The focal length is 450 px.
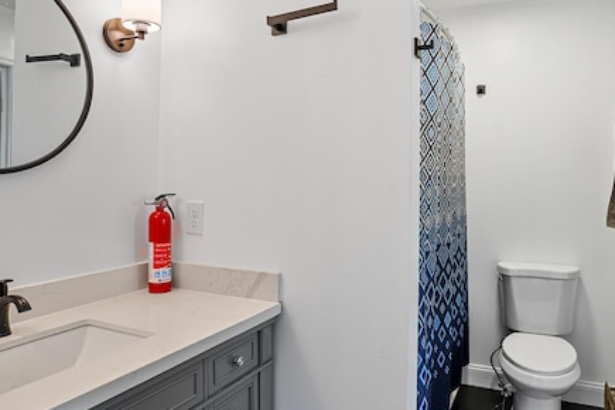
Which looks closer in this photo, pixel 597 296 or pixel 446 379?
pixel 446 379

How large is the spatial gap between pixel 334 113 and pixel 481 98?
5.65 ft

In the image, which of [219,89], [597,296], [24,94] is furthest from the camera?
[597,296]

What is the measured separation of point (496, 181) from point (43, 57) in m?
2.46

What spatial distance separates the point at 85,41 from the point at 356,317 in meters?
1.28

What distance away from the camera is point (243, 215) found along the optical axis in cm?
164

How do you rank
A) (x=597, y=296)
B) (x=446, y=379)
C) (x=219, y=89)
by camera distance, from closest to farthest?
(x=219, y=89), (x=446, y=379), (x=597, y=296)

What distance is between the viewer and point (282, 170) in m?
1.56

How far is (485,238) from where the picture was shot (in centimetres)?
283

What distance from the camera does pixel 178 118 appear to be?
1778 mm

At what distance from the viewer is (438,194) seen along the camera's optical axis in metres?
2.05

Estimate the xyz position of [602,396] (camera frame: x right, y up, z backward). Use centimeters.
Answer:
(174, -113, -261)

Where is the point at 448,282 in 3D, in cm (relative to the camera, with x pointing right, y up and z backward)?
(71, -38, -222)

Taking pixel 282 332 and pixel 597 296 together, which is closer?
pixel 282 332

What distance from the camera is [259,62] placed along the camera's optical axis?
5.23ft

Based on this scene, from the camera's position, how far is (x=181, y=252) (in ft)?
5.85

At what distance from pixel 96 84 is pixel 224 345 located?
3.25 ft

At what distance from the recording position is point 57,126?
1459mm

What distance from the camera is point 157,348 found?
1.14m

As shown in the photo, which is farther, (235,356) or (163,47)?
(163,47)

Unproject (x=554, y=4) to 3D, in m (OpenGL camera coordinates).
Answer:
(1.50, 1.22, -2.59)

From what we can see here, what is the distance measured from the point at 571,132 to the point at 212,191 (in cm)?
217

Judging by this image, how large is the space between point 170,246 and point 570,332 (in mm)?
2306
